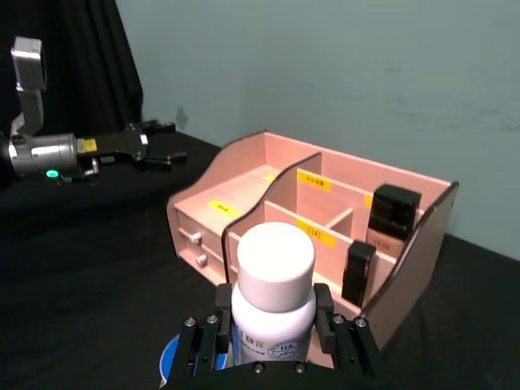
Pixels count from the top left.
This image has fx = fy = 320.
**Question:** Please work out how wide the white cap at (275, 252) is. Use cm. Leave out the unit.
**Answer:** 3.0

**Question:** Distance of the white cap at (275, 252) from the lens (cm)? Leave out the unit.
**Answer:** 13.5

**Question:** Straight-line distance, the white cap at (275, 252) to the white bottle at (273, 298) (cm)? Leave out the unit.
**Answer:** 1.9

